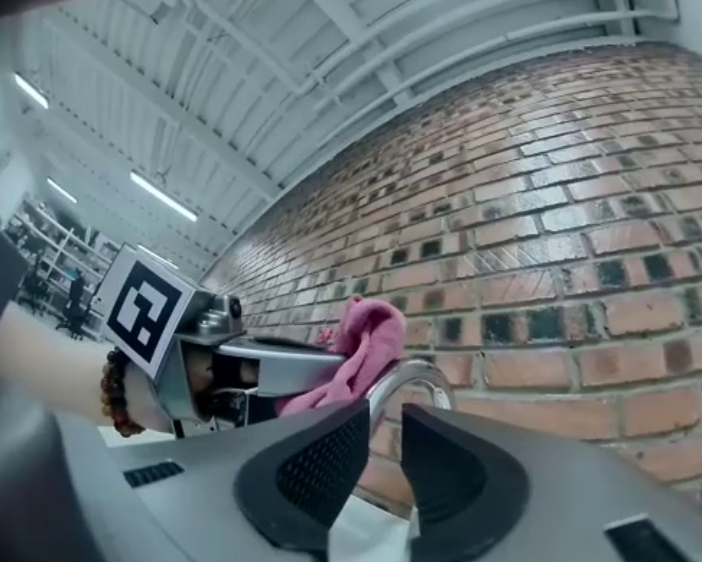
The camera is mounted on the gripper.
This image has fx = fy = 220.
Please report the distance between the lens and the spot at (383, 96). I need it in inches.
Looks like 42.6 in.
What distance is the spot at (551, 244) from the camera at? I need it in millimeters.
It's 253 mm away.
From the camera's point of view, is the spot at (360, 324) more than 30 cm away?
no
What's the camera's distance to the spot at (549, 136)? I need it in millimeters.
About 338 mm from the camera.
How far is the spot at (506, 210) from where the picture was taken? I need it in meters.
It's roughly 0.342 m from the lens.
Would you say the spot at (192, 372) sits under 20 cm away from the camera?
yes
